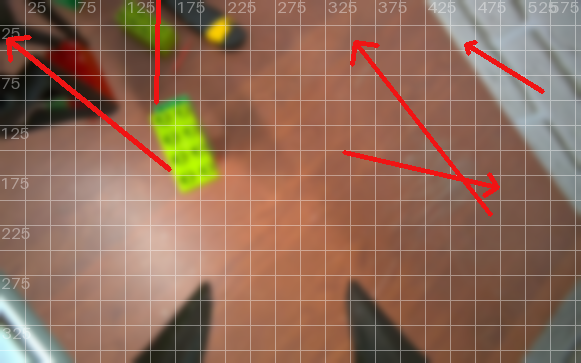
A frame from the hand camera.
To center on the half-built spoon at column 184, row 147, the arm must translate left.
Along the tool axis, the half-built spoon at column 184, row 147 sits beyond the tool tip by 9 cm.
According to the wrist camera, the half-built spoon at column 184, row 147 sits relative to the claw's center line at 3 cm up.
